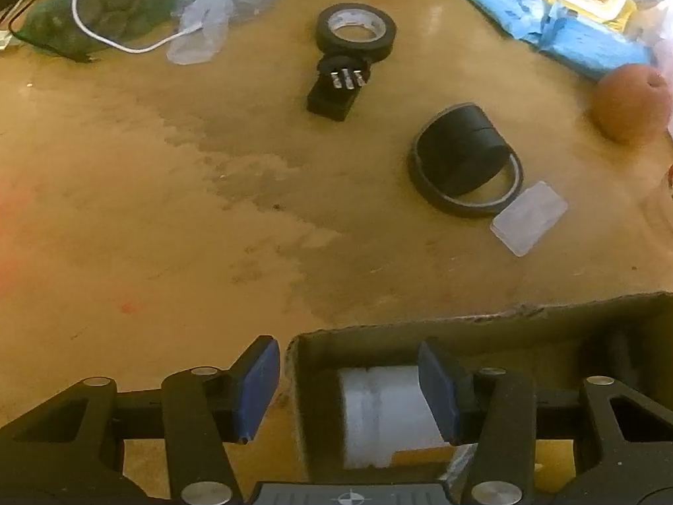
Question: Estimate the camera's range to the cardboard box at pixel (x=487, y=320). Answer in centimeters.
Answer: 23.4 centimeters

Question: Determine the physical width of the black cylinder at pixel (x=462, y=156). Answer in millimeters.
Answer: 58 millimeters

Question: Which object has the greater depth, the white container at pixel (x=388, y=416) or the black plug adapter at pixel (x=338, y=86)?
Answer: the black plug adapter

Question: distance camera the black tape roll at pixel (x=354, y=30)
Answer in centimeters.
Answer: 42.4 centimeters

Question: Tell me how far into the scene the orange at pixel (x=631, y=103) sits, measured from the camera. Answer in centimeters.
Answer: 37.0 centimeters

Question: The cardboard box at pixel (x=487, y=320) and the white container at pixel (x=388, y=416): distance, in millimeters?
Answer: 67 millimeters

